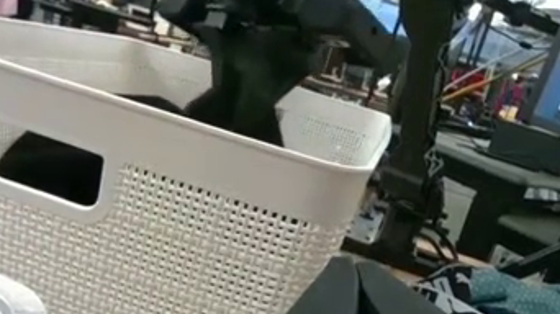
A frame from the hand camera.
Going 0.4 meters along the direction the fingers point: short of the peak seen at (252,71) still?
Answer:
no
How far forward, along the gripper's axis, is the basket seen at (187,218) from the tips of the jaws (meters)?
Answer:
0.104 meters
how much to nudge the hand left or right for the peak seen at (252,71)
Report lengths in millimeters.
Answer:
left: 48 millimeters
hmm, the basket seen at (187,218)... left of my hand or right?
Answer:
left
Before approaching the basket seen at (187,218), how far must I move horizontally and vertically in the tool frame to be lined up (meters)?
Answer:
left: 0.059 meters / down: 0.030 meters
